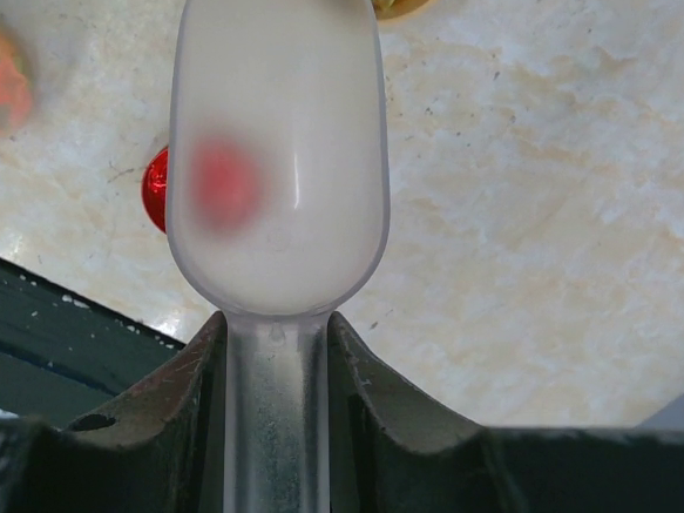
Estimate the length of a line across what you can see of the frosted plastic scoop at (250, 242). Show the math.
Actual span ≈ 5.5 cm
Endpoints: (170, 242), (385, 242)
Span in pixels = 385 − 170 = 215 px
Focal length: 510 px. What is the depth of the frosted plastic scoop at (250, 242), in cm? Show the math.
Depth = focal length × actual span ÷ span in pixels = 510 × 5.5 ÷ 215 = 13.0 cm
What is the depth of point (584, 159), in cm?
31.3
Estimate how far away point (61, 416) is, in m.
0.376
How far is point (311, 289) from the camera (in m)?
0.122
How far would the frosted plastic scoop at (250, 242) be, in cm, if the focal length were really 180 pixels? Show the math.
Depth = focal length × actual span ÷ span in pixels = 180 × 5.5 ÷ 215 = 4.6 cm
